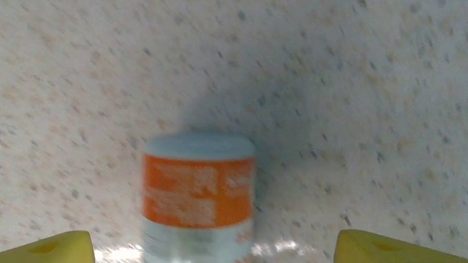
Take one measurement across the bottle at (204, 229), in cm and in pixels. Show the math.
Real size ≈ 4.1 cm
Edge pixels: (143, 229), (252, 229)
Apparent size = 252 − 143 = 109 px
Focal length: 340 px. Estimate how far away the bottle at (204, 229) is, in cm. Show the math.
Distance = focal length × real size / apparent size = 340 × 4.1 / 109 = 12.8 cm
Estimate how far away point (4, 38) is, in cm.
17.4
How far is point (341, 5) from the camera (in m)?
0.144
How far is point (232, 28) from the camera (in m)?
0.153
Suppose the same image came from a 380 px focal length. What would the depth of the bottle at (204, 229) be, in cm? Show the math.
Distance = focal length × real size / apparent size = 380 × 4.1 / 109 = 14.3 cm
